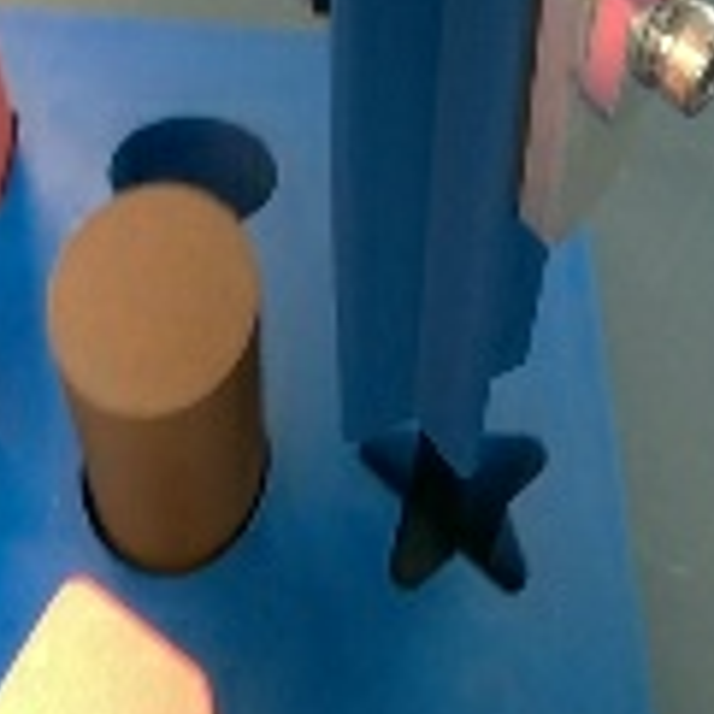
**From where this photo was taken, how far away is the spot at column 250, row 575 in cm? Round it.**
The spot at column 250, row 575 sits about 21 cm away.

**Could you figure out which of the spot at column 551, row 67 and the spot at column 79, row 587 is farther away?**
That's the spot at column 79, row 587.

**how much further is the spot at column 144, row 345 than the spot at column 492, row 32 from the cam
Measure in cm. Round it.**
6 cm farther.

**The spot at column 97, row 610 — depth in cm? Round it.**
The spot at column 97, row 610 sits about 15 cm away.

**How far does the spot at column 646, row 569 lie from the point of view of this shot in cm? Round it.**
I'd say 27 cm.

